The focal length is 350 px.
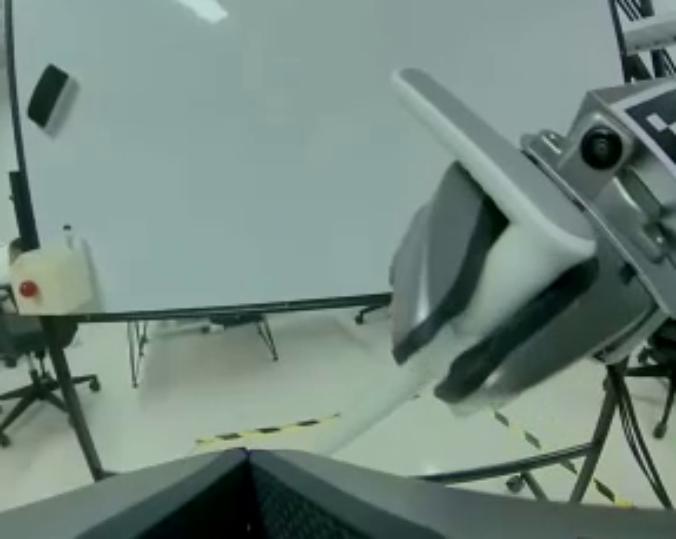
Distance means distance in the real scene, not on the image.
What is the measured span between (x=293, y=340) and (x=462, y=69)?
6.684 feet

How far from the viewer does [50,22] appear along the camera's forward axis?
43.4cm

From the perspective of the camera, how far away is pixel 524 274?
0.104m

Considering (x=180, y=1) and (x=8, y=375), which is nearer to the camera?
(x=180, y=1)

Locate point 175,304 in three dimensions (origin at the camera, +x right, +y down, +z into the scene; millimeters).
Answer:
(-290, 66, 593)

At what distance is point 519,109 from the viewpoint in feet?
1.877

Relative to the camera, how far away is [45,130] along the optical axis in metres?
0.484

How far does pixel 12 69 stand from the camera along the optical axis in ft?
1.449

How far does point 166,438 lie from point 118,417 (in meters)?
0.346

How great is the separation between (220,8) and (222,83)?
5.24 inches

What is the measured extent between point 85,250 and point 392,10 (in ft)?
2.245

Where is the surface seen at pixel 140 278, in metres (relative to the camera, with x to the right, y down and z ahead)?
(-0.354, 0.019, 0.574)

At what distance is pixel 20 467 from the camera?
107.3cm

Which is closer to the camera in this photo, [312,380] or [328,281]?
[328,281]

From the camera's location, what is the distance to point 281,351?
2208 mm

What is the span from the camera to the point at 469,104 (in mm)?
562

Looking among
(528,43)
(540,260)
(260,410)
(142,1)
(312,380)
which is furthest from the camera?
(312,380)

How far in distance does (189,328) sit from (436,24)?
253.2 centimetres

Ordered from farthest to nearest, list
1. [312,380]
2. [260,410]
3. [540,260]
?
[312,380] → [260,410] → [540,260]

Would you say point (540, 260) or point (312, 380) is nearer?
point (540, 260)

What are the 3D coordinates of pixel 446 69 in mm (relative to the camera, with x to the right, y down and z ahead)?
(189, -320, 544)

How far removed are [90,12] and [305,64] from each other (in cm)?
40.9

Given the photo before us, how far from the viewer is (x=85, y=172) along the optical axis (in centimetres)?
51.5
